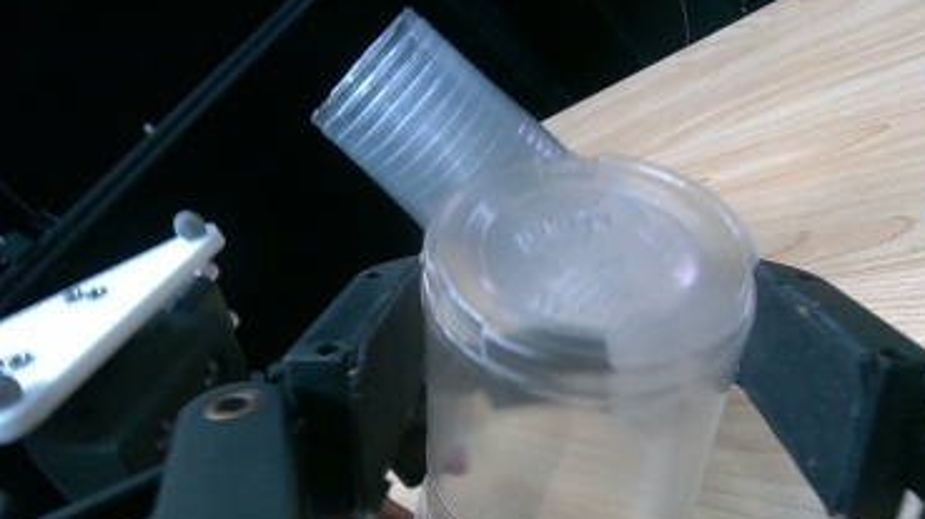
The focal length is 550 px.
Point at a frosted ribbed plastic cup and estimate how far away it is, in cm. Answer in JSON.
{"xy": [417, 116], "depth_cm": 16.8}
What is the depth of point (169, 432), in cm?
13.2
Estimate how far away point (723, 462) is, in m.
0.207
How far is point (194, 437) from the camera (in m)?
0.061
